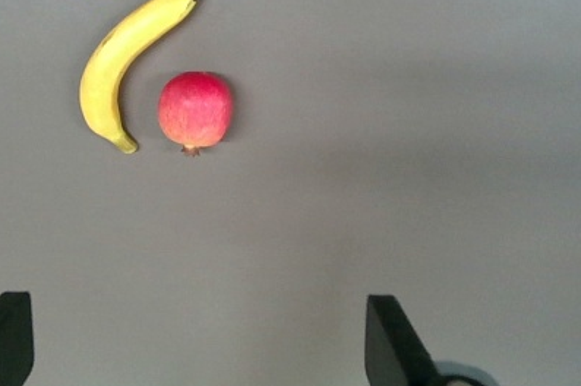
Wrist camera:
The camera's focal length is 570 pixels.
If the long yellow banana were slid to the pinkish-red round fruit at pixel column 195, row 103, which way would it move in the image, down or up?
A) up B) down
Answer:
B) down
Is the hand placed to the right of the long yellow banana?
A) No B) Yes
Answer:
B) Yes
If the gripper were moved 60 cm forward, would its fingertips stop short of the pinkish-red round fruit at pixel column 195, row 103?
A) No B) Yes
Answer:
A) No
